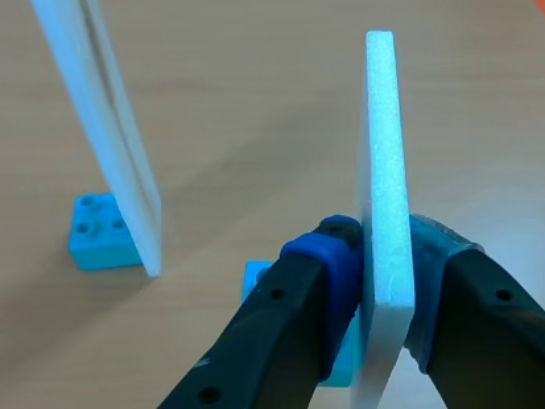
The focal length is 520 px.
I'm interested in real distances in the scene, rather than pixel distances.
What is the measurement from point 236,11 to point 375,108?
30.8 cm

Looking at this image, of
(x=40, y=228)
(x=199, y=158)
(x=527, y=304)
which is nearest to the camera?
(x=527, y=304)

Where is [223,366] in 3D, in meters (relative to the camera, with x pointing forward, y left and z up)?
(0.075, 0.007, -0.023)

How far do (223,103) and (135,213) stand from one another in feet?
0.43

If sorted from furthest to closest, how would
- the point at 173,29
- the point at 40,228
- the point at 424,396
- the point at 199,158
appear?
the point at 173,29
the point at 199,158
the point at 40,228
the point at 424,396

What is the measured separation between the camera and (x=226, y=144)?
12.03 inches

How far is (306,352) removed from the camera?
9.6 cm

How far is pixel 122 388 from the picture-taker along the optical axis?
21.9cm

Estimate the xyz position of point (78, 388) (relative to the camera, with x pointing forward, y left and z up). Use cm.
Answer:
(22.0, 7.9, -7.6)

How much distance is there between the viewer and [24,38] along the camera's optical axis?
373 millimetres

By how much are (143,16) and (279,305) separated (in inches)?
13.71

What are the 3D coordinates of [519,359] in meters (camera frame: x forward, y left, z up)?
(0.074, -0.037, -0.024)

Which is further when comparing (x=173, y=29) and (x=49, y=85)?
(x=173, y=29)

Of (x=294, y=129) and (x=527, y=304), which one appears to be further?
(x=294, y=129)

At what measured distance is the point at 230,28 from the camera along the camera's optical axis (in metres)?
0.38

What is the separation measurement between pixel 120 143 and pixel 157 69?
0.538 ft

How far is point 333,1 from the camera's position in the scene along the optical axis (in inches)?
15.73

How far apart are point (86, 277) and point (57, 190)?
0.06 meters

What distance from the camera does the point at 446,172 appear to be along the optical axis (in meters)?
0.29

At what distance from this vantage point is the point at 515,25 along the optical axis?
14.96 inches

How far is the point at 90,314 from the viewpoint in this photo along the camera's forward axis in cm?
24.1

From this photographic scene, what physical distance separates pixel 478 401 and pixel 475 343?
11 mm

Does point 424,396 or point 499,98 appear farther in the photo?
point 499,98
